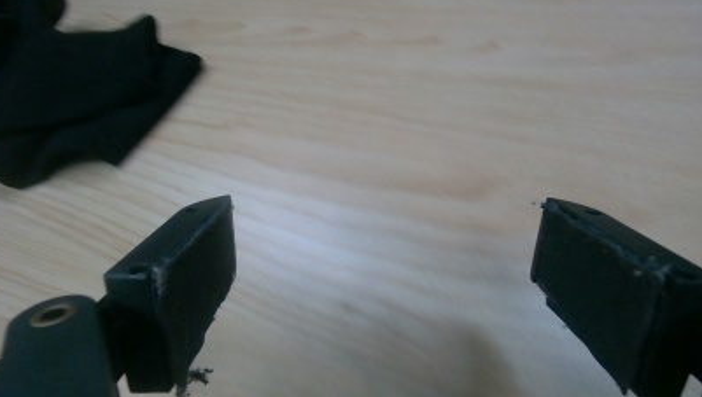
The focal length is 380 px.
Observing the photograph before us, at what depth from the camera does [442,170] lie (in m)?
0.163

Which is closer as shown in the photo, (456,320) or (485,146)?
(456,320)

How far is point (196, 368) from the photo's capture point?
0.415ft

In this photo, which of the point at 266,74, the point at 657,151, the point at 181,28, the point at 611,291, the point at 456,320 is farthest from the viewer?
the point at 181,28

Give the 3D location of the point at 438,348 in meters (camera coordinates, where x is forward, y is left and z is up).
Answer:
(0.122, -0.028, -0.048)

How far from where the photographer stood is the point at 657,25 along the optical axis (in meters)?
0.201

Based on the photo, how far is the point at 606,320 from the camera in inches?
2.84

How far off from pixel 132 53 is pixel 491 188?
0.697 ft

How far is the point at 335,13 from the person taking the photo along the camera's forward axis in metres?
0.254

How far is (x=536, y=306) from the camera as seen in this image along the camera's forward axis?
0.125 m

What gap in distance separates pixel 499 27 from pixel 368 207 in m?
0.142

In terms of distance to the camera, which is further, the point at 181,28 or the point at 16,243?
the point at 181,28

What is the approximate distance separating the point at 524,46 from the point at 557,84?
35mm

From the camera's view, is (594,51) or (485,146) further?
(594,51)

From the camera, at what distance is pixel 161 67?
8.81 inches

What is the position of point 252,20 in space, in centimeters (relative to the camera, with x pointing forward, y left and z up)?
(26.4, 6.8, 12.4)

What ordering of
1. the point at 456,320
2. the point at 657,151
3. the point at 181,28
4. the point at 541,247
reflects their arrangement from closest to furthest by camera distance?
the point at 541,247 → the point at 456,320 → the point at 657,151 → the point at 181,28

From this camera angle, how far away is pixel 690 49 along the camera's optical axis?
18.6cm

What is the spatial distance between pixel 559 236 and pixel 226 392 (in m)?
0.109

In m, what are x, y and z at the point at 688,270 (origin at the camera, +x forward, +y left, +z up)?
(0.062, -0.055, -0.012)

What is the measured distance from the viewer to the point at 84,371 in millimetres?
49

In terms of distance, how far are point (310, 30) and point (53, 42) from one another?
0.156 meters

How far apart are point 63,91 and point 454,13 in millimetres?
232
